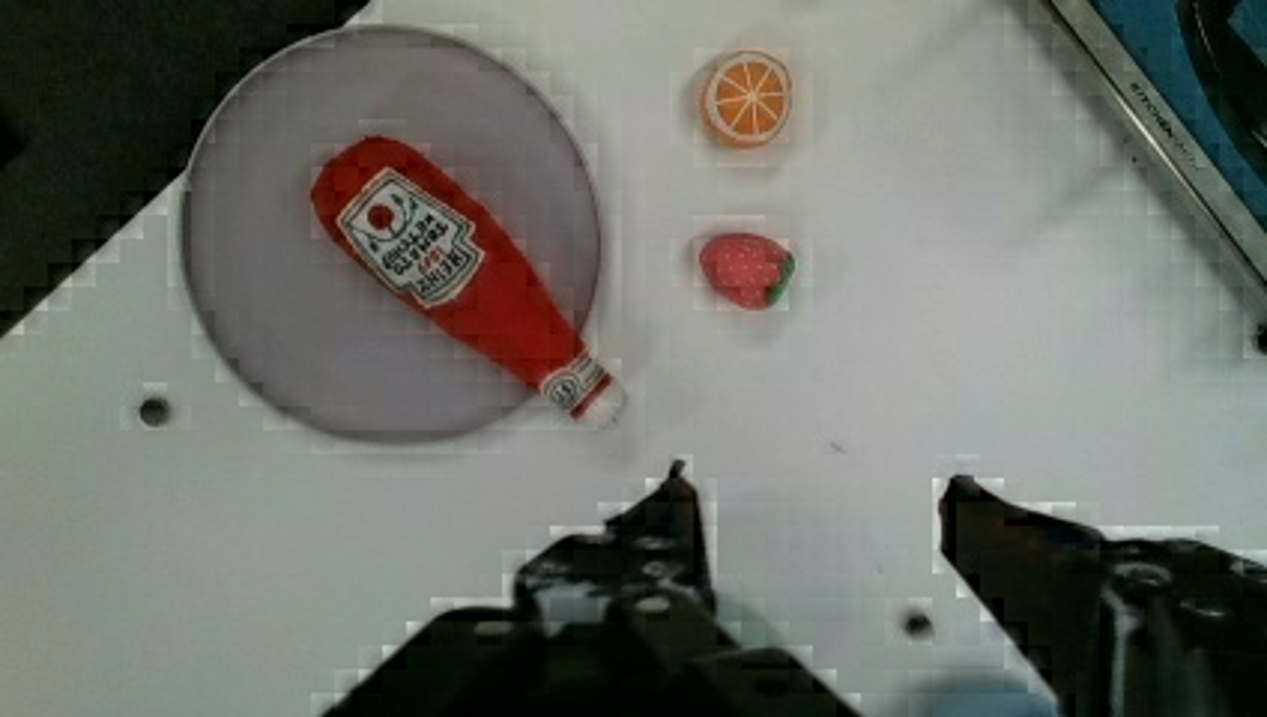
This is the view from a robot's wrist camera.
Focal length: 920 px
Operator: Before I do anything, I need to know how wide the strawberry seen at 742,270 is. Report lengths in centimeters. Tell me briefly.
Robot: The estimated width of the strawberry seen at 742,270 is 5.3 centimeters.
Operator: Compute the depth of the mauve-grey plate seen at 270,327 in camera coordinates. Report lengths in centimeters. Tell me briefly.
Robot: Measured from the camera, the mauve-grey plate seen at 270,327 is 52.9 centimeters away.
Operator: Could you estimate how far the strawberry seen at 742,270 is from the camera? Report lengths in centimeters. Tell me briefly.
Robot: The estimated depth of the strawberry seen at 742,270 from the camera is 53.0 centimeters.
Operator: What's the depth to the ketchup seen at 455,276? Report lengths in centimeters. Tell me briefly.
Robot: In camera coordinates, the ketchup seen at 455,276 has a depth of 48.8 centimeters.
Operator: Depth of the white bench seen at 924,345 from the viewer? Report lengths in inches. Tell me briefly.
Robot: Looking through the camera, the white bench seen at 924,345 is about 21.7 inches away.
